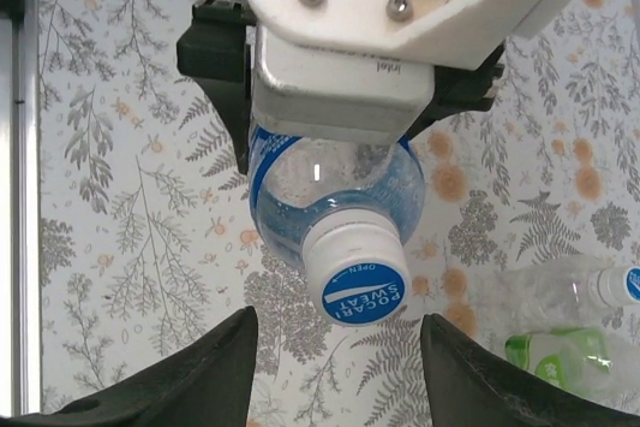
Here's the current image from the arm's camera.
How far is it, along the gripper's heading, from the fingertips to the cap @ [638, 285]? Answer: 0.134 meters
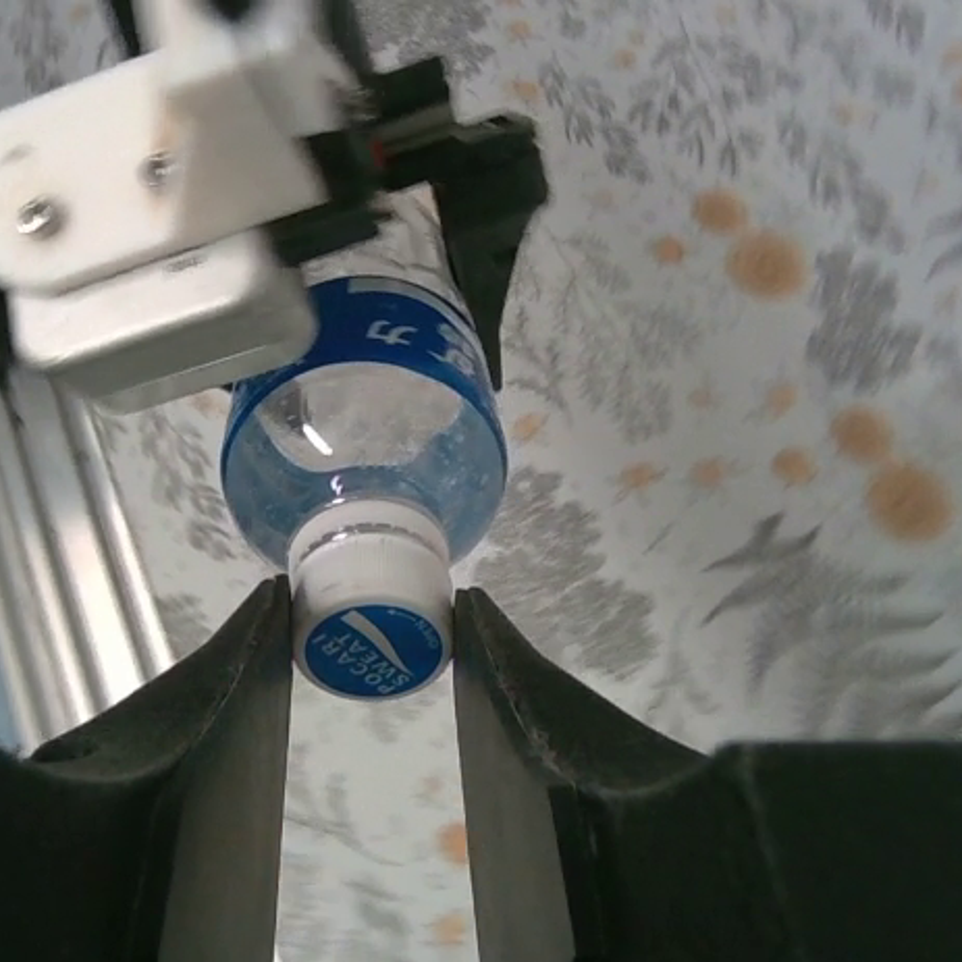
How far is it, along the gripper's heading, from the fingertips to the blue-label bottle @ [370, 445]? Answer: 0.035 meters
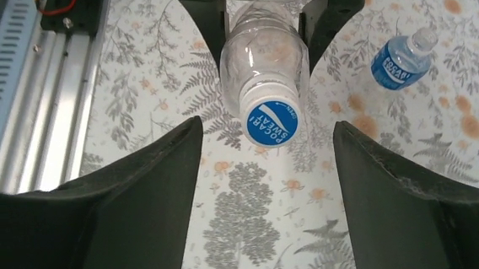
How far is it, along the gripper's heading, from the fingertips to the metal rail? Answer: 0.173 meters
